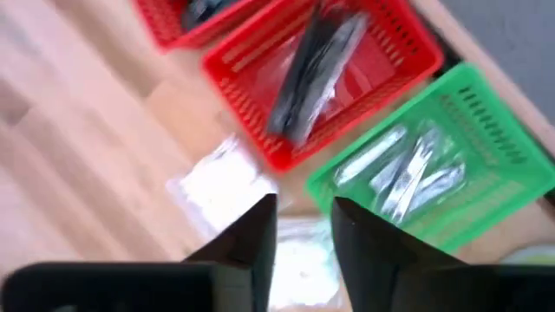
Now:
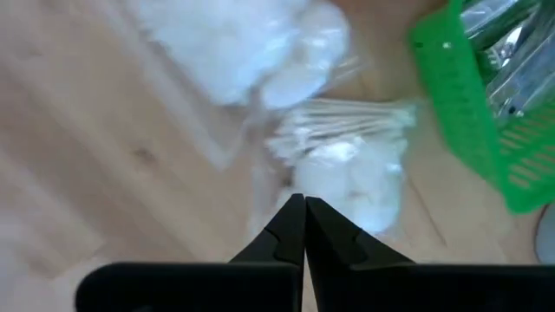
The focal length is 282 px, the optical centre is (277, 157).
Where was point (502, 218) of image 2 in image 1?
hidden
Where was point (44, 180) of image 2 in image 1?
hidden
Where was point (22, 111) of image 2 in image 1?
[133, 233]
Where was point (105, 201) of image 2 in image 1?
hidden
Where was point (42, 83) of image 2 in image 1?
[141, 219]
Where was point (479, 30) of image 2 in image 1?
[361, 170]
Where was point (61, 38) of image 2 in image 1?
[149, 198]
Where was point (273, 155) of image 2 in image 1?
hidden
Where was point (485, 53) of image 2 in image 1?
[368, 182]
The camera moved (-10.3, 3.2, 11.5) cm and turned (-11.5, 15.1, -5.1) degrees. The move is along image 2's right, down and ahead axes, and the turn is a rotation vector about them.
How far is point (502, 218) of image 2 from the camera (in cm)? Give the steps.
Same point in image 1: hidden, so can't triangulate
Depth ≈ 21.5 cm
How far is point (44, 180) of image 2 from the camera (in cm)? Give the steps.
Same point in image 1: hidden, so can't triangulate
Depth ≈ 15.9 cm
